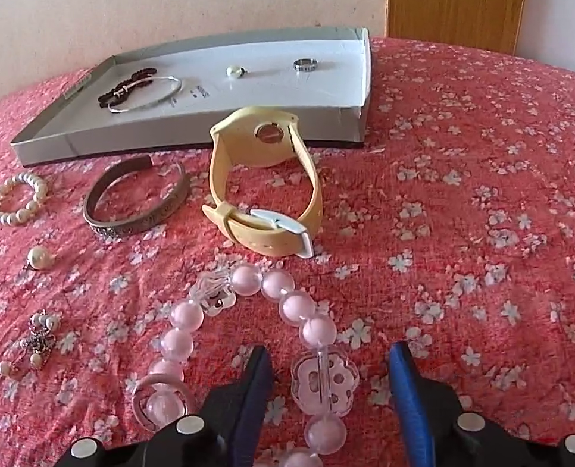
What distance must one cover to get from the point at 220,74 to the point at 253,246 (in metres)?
0.23

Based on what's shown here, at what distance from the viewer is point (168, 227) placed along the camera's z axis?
181mm

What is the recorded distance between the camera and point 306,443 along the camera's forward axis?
0.341ft

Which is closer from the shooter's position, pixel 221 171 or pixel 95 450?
pixel 95 450

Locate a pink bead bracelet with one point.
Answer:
(242,351)

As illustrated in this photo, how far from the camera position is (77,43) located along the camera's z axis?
0.42 m

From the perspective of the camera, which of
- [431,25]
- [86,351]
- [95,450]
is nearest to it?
[95,450]

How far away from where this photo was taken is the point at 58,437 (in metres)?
0.11

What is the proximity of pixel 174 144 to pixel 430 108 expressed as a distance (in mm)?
181

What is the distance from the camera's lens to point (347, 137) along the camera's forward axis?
0.20 m

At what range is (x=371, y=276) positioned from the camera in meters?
0.15

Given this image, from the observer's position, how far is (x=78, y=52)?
1.419ft

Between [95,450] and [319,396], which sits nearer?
[95,450]

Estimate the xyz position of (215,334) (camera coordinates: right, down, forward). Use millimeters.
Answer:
(-28, 38, 137)

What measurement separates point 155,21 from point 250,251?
1.370ft

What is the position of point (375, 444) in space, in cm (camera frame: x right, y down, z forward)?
(2.7, 6.7, 10.1)

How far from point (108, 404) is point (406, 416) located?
0.359 ft

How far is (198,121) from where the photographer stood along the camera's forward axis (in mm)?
215
